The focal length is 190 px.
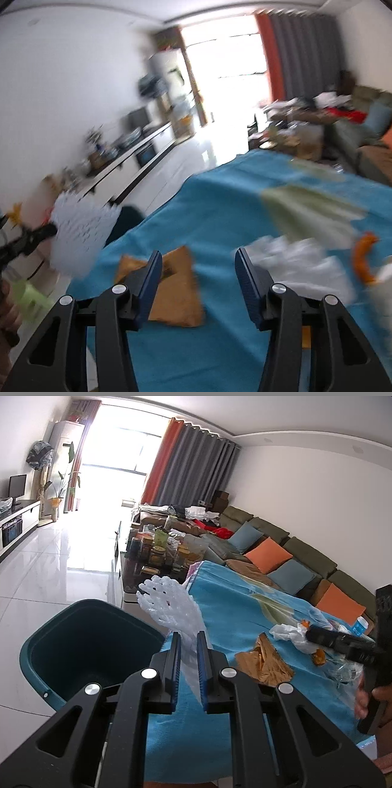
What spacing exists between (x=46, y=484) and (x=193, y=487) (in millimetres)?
2797

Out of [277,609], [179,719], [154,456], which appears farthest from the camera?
[154,456]

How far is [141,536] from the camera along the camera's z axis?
46.39 inches

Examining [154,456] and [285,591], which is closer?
[285,591]

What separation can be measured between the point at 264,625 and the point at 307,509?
8.000 feet

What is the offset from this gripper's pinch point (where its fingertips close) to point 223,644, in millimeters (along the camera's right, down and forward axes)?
(44, 39, 121)

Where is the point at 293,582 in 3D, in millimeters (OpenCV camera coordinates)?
(992, -91, 1704)

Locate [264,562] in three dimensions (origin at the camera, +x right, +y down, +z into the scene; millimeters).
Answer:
(790, -340, 2027)

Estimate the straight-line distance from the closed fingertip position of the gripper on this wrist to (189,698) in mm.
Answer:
90

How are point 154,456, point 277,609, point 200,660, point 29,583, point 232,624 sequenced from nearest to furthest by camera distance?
point 200,660
point 232,624
point 277,609
point 29,583
point 154,456

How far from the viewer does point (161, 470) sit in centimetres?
296.4

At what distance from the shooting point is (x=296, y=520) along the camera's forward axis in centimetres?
213.1

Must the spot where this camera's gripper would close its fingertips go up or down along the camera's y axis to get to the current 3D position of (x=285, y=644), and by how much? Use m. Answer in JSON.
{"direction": "down", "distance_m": 0.060}

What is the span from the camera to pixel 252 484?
2.915 meters

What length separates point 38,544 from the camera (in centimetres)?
150.4

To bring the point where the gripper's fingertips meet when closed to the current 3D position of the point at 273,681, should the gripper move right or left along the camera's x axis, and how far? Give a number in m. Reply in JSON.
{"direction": "right", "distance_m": 0.111}

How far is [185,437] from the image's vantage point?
2.664 m

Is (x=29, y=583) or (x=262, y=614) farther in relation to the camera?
(x=29, y=583)

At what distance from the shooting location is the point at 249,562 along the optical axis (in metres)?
2.066

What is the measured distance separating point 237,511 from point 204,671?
3283 mm

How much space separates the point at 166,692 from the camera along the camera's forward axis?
0.067 metres

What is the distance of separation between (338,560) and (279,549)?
74.0 cm

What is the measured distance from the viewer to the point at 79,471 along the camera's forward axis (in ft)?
7.454

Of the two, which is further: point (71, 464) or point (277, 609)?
point (71, 464)

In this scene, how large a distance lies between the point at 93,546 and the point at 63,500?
153.6 centimetres

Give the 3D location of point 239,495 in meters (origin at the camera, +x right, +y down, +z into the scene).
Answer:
(0.873, -1.856, 3.185)

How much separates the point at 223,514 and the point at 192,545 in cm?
228.5
